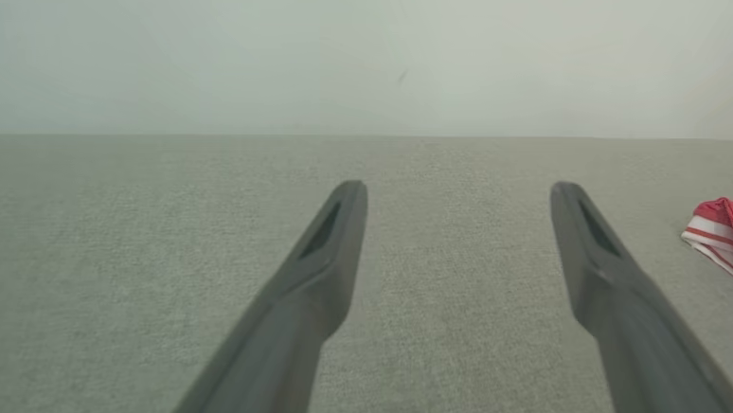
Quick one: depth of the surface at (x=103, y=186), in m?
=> The surface at (x=103, y=186) is at a depth of 0.293 metres.
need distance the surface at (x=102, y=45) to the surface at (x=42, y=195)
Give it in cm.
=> Taking depth into account, the surface at (x=102, y=45) and the surface at (x=42, y=195) are 26.1 centimetres apart.
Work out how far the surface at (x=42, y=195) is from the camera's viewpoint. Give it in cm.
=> The surface at (x=42, y=195) appears at a camera distance of 28.0 centimetres.
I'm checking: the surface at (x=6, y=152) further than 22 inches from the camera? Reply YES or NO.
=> NO
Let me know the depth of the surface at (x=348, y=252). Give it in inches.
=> The estimated depth of the surface at (x=348, y=252) from the camera is 3.7 inches.
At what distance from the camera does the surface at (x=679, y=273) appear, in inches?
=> Measured from the camera, the surface at (x=679, y=273) is 10.5 inches away.
